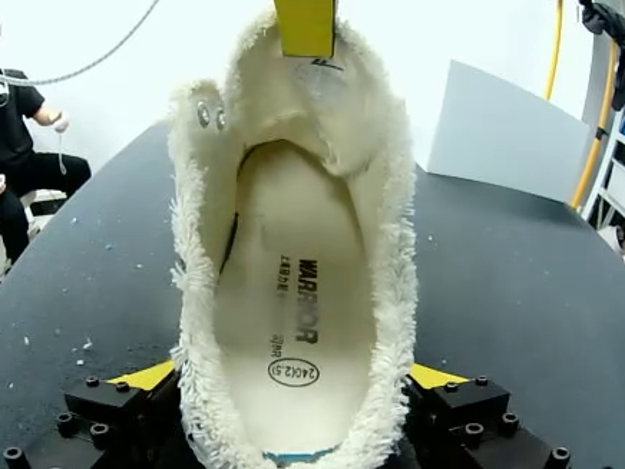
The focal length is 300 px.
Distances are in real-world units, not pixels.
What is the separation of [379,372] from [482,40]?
1284mm

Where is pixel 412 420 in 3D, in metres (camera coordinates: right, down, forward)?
(0.034, 0.059, 0.081)

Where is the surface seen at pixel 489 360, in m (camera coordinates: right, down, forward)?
(0.094, 0.063, 0.128)

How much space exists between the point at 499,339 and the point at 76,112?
6.009 feet

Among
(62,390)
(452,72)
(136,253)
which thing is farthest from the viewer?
(452,72)

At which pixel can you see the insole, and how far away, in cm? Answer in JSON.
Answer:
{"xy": [296, 291], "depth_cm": 12.2}

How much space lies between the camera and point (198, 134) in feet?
0.33

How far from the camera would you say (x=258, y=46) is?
0.384ft

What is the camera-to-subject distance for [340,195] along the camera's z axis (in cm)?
14.7

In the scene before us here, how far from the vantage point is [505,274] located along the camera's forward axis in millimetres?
190

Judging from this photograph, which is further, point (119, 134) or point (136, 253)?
point (119, 134)

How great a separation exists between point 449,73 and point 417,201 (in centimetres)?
15.6

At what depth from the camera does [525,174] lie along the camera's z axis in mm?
344

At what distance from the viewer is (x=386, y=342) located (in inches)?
3.32

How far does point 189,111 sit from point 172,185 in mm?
170

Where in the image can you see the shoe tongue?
(290,96)

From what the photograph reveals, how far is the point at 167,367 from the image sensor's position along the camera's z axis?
0.09m

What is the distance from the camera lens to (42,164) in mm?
811

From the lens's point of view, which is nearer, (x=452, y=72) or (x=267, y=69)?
(x=267, y=69)
